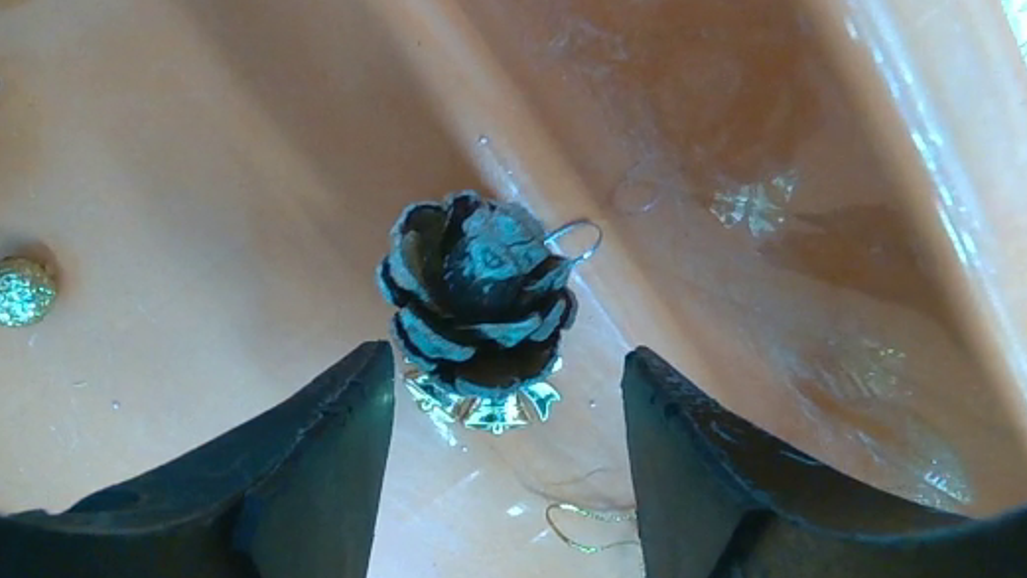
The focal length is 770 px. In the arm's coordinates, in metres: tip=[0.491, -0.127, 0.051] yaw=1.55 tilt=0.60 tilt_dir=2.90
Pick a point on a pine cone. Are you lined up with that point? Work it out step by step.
Pine cone: at (470, 277)
Where the gripper would land if it went straight down: (505, 359)
Gap right in the picture ≈ -0.008 m
Gap up in the picture ≈ 0.020 m
Picture right, in the arm's axes = (cos(yaw), sin(yaw)) = (cos(1.55), sin(1.55)) = (0.021, 1.000)
Picture up, in the arm's axes = (-sin(yaw), cos(yaw)) = (-1.000, 0.021)
Move = gap right × picture right + gap up × picture up = -0.008 × (0.021, 1.000) + 0.020 × (-1.000, 0.021) = (-0.020, -0.008) m
Goal = tip + move = (0.491, -0.127) + (-0.020, -0.008) = (0.471, -0.135) m
Distance to move = √((-0.020)² + (-0.008)²) = 0.022 m
Lined up (within 0.02 m)? 0.022 ≥ 0.02, so no
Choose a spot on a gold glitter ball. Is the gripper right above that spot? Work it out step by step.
Gold glitter ball: at (14, 290)
Where the gripper would land if it went straight down: (505, 359)
Gap right in the picture ≈ -0.096 m
Gap up in the picture ≈ 0.010 m
Picture right, in the arm's axes = (cos(yaw), sin(yaw)) = (cos(1.55), sin(1.55)) = (0.021, 1.000)
Picture up, in the arm's axes = (-sin(yaw), cos(yaw)) = (-1.000, 0.021)
Move = gap right × picture right + gap up × picture up = -0.096 × (0.021, 1.000) + 0.010 × (-1.000, 0.021) = (-0.012, -0.096) m
Goal = tip + move = (0.491, -0.127) + (-0.012, -0.096) = (0.479, -0.223) m
Distance to move = √((-0.012)² + (-0.096)²) = 0.097 m
Lined up (within 0.02 m)? 0.097 ≥ 0.02, so no
